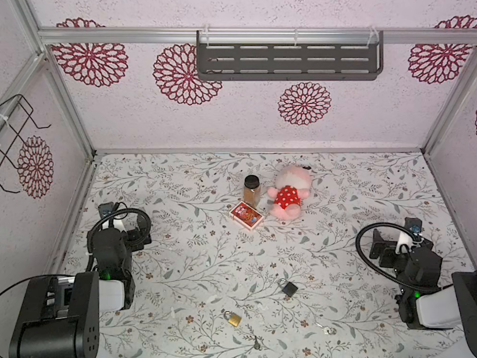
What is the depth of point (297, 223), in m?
1.049
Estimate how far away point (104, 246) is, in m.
0.712
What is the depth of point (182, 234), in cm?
102.8
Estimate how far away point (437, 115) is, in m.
1.176
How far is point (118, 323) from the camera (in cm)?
86.5
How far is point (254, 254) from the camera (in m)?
0.986
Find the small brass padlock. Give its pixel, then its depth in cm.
(234, 319), 86.2 cm
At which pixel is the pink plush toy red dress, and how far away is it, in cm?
(294, 185), 106.3 cm
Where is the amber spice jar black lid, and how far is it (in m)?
(251, 189), 1.022 m
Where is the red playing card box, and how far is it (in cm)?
(244, 212), 105.1 cm
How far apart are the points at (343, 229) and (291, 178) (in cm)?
21.1
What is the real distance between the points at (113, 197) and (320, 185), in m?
0.654
